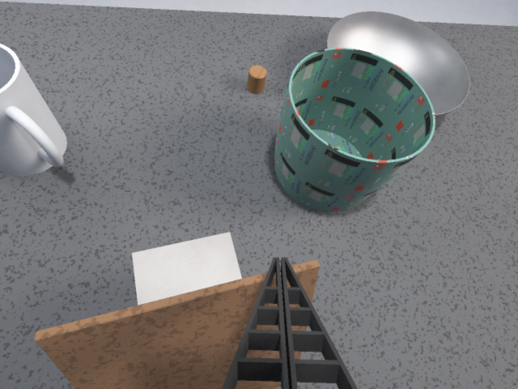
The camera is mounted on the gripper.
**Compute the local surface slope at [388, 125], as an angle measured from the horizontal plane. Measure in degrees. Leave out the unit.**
86

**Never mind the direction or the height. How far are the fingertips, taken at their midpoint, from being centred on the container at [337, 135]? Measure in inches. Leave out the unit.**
7

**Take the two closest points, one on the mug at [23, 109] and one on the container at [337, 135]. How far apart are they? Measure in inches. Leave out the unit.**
8

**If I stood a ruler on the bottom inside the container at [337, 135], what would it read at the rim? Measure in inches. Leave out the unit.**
4

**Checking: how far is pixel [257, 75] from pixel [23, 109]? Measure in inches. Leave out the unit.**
10

